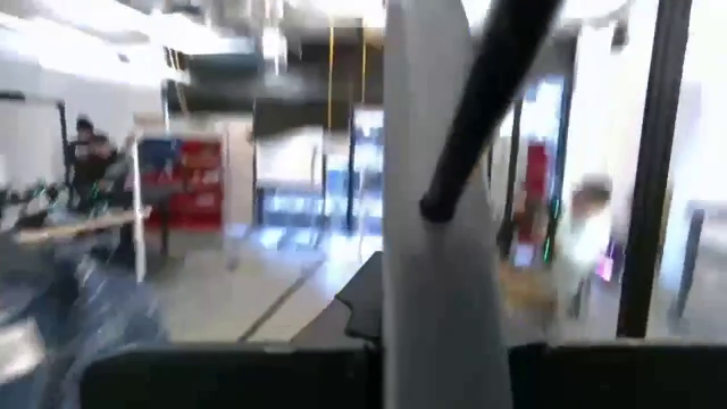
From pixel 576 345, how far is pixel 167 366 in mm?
39

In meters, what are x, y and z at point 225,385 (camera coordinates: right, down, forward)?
(-0.014, 0.017, 0.035)

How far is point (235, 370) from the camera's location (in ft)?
0.11

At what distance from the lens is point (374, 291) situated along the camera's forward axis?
7.7 cm

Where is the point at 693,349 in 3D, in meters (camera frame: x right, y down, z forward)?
(0.032, 0.014, 0.035)

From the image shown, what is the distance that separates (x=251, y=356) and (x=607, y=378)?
0.04 m

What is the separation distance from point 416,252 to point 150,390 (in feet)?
0.12

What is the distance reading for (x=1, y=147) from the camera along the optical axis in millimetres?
2973

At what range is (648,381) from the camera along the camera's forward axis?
3.6 centimetres

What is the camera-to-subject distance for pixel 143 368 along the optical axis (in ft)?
0.11

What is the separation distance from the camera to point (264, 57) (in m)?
3.61

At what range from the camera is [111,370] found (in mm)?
34

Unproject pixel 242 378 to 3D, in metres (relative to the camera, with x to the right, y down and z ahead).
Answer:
(-0.012, 0.016, 0.035)

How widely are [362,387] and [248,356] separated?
1.1 centimetres

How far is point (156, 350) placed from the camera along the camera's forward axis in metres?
0.03

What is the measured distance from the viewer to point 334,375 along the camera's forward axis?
35 mm
